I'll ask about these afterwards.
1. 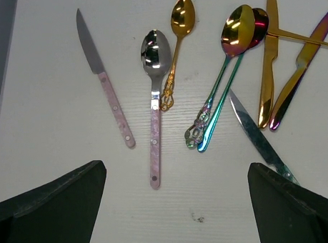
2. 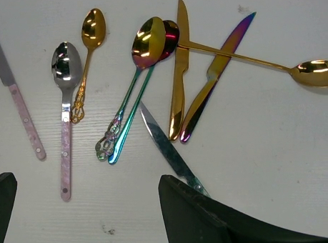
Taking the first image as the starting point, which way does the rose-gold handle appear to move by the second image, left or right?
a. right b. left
b

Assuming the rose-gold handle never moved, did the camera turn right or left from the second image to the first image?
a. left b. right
a

